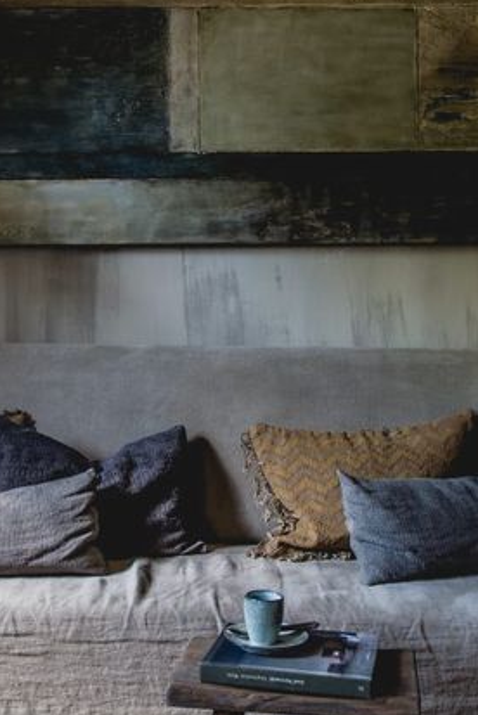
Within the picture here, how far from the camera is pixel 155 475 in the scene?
2807 mm

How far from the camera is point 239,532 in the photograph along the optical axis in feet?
9.73

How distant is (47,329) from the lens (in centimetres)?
326

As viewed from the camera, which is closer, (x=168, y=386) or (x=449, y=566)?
(x=449, y=566)

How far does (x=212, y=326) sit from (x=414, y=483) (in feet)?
2.90

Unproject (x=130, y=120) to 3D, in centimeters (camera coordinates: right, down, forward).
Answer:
(-32, -70, 319)

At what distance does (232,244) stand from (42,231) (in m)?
0.57

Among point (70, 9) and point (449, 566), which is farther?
point (70, 9)

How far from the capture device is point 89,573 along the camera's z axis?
8.33 ft

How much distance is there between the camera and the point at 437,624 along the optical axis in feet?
7.56

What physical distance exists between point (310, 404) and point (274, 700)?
1.31 meters

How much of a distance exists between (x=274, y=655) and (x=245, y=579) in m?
0.64

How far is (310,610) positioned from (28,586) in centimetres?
63

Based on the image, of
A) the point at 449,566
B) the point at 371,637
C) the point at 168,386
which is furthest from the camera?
the point at 168,386

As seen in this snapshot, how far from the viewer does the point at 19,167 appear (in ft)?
10.5

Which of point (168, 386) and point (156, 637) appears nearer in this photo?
point (156, 637)

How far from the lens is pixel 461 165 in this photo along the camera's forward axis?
128 inches

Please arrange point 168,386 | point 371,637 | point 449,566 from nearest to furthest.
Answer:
point 371,637 → point 449,566 → point 168,386

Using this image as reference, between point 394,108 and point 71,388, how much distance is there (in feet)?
4.12

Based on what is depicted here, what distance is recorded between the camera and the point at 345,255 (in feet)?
10.7

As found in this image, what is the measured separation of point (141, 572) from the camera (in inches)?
100

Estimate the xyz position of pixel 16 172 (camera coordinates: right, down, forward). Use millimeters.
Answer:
(-659, -549, 3192)

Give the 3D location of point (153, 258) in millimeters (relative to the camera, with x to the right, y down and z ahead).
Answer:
(-258, -297, 3253)
